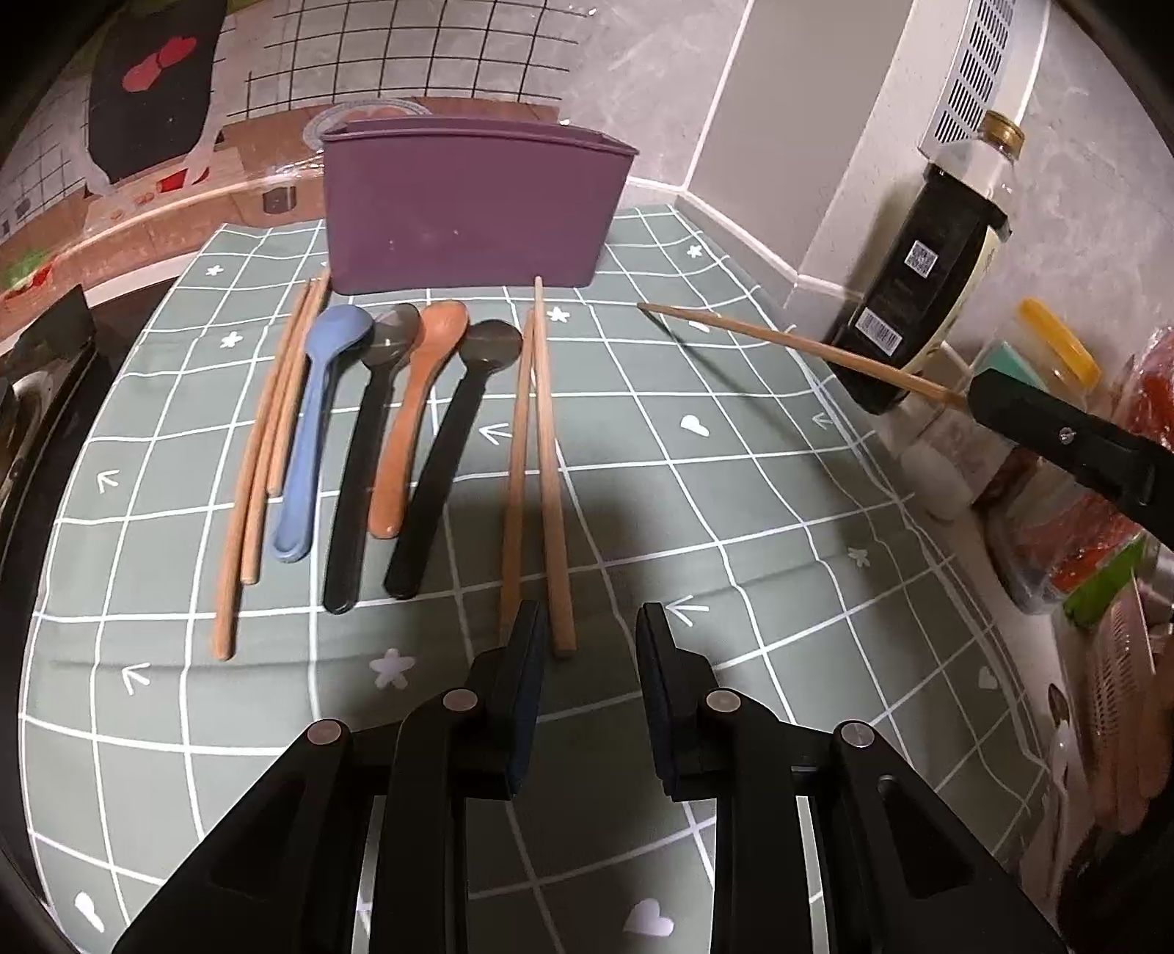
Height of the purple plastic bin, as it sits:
11 cm.
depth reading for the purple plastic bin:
20 cm.
